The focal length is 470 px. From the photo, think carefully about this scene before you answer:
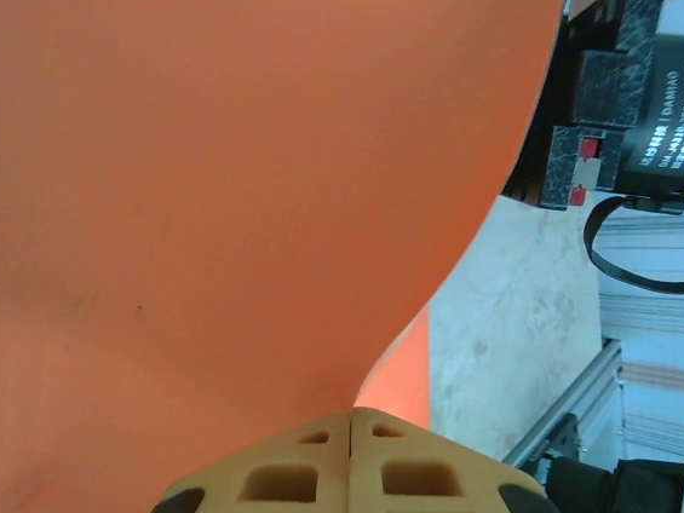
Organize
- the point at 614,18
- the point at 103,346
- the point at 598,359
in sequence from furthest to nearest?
1. the point at 598,359
2. the point at 103,346
3. the point at 614,18

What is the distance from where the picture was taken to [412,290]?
0.399 ft

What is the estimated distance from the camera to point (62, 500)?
0.152m

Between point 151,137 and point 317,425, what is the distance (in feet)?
0.360

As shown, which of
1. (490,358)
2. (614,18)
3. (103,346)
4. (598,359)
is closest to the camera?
(614,18)

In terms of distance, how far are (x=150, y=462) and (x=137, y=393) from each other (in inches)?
0.84

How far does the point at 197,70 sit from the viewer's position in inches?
5.72

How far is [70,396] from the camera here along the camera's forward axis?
15.2cm

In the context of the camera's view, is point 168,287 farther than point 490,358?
No

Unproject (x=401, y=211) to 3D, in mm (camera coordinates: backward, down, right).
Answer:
(-124, -12, 16)

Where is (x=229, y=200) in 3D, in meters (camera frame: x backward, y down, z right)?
(-0.141, -0.017, -0.034)

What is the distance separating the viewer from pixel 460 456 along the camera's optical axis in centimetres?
7.1

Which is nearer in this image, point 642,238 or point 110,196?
point 110,196

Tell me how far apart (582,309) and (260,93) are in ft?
1.896

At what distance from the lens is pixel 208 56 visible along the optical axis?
0.144m

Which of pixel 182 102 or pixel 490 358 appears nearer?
pixel 182 102

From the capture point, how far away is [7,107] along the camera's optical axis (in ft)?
0.509

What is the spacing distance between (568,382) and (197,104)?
564 mm

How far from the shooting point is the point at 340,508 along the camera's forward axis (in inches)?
2.32

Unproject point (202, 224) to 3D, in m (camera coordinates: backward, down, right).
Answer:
(-0.143, -0.010, -0.042)

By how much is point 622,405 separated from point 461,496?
813 millimetres

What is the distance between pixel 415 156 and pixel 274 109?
0.045 metres

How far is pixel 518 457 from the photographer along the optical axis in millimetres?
468
